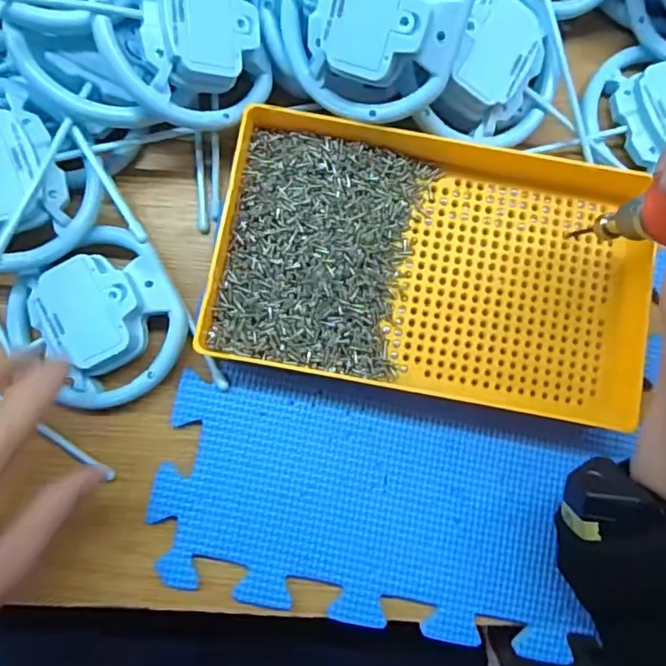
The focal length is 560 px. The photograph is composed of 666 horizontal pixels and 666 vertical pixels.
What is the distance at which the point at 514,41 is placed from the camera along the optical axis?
12.31 inches

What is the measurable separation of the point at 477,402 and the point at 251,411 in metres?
0.13

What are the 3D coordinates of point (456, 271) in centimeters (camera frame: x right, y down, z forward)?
(7.4, -3.7, 33.5)

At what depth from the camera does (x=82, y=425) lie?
1.084 feet

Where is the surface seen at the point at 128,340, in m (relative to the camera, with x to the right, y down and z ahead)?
(-0.113, 0.004, 0.309)

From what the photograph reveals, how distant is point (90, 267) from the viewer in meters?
0.31

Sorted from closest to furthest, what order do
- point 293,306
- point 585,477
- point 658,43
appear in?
point 585,477, point 293,306, point 658,43

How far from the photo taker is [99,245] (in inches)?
13.27

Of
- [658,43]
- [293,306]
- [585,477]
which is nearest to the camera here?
[585,477]

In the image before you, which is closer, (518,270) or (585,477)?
(585,477)

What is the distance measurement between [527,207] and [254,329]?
0.18 meters

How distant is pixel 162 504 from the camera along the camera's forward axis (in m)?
0.32

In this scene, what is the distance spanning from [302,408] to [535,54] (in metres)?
0.25

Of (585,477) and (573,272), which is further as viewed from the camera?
(573,272)

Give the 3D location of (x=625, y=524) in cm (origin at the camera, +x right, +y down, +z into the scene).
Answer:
(13.6, 8.9, 26.1)

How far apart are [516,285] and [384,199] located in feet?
0.31

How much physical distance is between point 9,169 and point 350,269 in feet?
0.63

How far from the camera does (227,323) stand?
318 millimetres

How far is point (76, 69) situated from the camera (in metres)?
0.31

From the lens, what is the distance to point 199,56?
0.29m

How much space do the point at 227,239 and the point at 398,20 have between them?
0.14 metres

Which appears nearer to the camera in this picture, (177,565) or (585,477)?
(585,477)

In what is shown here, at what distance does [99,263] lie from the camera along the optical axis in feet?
1.04
